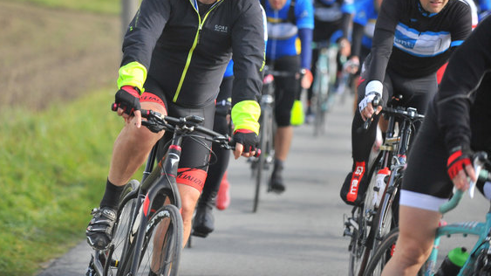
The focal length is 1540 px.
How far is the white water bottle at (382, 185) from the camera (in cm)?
978.9
